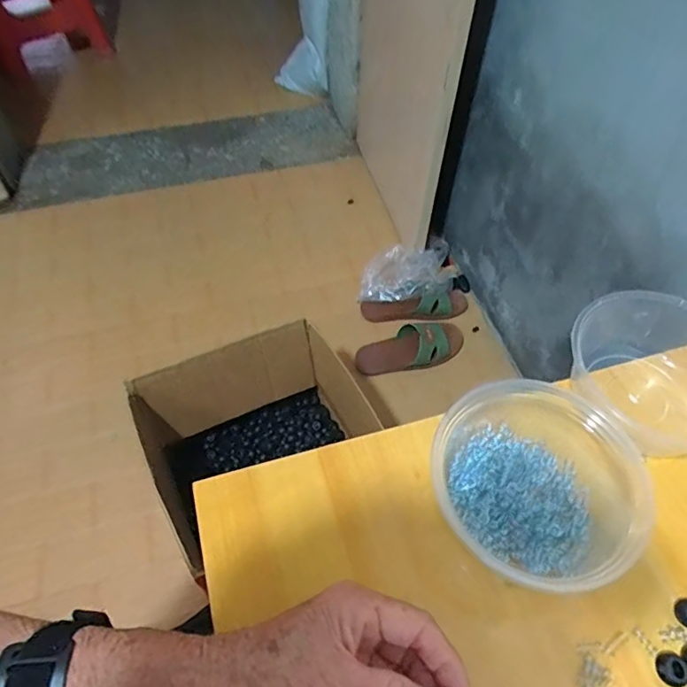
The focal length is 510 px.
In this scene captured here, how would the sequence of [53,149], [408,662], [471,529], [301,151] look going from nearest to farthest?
[408,662], [471,529], [53,149], [301,151]

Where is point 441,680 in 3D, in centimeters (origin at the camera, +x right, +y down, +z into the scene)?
(5.1, 17.6, 26.6)

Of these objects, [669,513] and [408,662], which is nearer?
[408,662]

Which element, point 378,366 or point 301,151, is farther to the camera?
point 301,151

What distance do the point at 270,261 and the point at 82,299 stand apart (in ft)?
1.35

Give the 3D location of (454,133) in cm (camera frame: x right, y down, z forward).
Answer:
(22.4, -42.3, 102.4)

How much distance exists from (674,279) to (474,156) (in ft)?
1.65

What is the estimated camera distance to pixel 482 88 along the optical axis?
93.3 centimetres

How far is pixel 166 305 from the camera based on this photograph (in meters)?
1.13

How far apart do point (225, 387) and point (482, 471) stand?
508 mm

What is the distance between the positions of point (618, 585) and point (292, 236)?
39.90 inches

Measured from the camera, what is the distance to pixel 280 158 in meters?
1.42

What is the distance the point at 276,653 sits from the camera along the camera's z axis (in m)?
0.25

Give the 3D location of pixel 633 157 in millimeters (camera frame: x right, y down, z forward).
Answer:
(366, -235, 642)

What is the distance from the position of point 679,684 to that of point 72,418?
0.95 m

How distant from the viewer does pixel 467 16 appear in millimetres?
758

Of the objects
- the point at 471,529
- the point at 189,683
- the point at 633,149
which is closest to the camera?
the point at 189,683

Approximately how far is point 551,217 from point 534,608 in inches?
25.79

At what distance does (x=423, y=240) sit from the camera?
1.13m

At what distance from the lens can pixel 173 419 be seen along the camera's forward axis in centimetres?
77.4

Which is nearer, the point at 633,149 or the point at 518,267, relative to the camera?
the point at 633,149

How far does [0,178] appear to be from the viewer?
118.4 cm

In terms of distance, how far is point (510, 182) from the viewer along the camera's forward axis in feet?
3.03
